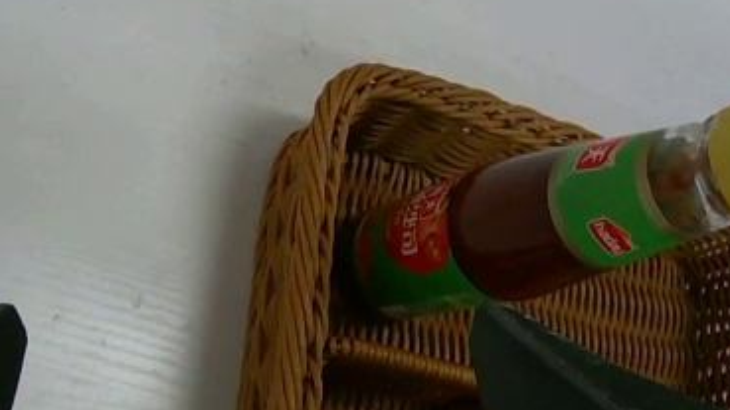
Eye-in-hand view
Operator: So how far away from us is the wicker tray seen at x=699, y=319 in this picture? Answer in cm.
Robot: 43.8 centimeters.
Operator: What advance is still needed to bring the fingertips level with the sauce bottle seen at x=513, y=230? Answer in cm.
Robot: 8.2 centimeters.
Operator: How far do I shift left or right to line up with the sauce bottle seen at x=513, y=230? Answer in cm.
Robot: Right by 8.6 centimeters.
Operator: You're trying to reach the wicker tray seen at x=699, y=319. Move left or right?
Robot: Right.
